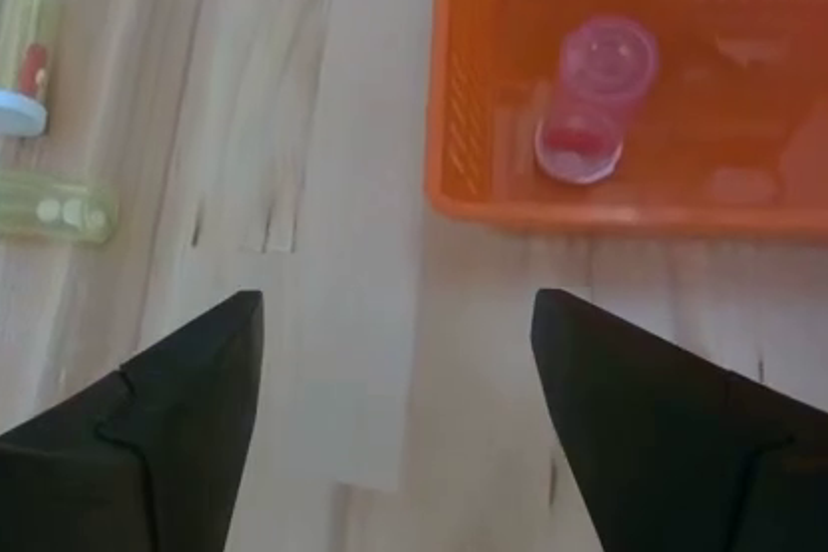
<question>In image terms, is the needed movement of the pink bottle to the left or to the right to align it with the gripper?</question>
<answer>left</answer>
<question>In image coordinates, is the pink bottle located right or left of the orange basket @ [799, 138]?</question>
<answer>left</answer>
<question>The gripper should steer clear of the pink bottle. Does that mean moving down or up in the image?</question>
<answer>down</answer>
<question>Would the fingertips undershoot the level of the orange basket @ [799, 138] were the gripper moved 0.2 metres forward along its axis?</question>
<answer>no</answer>
